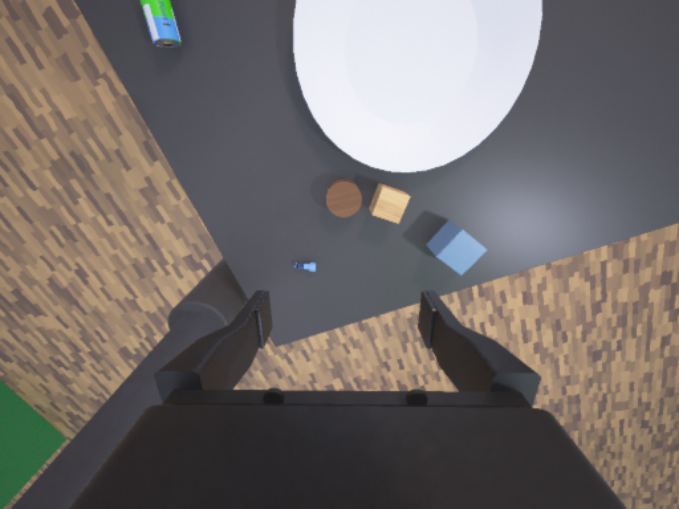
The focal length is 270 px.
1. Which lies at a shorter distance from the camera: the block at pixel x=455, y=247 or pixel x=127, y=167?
the block at pixel x=455, y=247
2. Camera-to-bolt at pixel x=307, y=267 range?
15.0 in
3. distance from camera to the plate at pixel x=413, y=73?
11.8 in
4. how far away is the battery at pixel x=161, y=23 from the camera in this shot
10.4 in
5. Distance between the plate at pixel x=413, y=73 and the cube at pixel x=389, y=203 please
5.6 in
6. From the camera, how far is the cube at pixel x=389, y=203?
12.7 in
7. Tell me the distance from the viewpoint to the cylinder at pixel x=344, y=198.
13.1 in
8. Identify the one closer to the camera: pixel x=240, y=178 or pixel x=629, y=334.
pixel x=240, y=178
